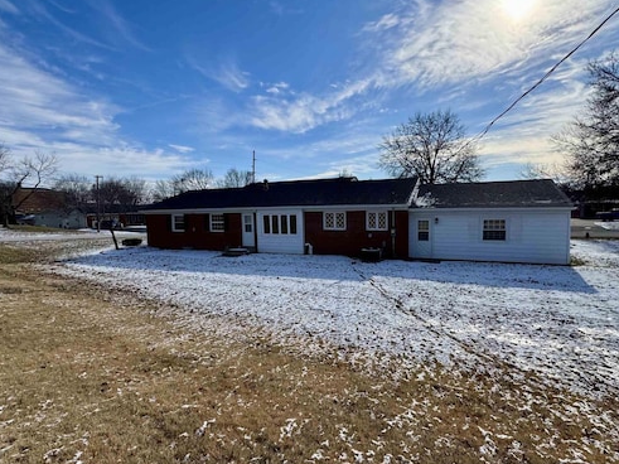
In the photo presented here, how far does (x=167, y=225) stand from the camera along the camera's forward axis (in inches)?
877

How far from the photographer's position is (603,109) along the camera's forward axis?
2329 cm

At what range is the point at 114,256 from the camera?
19.8 m

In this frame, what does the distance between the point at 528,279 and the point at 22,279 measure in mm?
18989

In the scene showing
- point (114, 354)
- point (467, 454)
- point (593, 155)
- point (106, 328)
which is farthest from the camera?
point (593, 155)

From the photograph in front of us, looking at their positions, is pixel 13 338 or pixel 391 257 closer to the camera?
pixel 13 338

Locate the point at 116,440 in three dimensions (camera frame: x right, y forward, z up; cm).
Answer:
(-210, 374, -228)

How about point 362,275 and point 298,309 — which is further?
point 362,275

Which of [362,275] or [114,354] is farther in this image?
[362,275]

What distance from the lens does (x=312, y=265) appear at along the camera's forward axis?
15.4 m

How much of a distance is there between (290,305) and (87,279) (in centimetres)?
911

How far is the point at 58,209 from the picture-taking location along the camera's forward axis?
203 feet

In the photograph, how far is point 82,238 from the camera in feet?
102

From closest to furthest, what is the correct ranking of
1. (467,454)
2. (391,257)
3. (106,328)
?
(467,454)
(106,328)
(391,257)

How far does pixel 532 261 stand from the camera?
14850mm

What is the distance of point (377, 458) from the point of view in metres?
3.48

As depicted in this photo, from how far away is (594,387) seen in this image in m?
4.80

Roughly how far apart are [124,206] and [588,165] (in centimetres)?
6926

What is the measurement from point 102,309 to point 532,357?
32.2ft

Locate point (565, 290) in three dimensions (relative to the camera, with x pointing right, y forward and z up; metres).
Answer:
(7.85, 10.19, -1.81)

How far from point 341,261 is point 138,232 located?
3568 centimetres

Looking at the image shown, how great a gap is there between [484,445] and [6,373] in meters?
6.66

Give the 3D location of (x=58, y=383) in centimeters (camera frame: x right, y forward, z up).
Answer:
(-361, 497, -219)
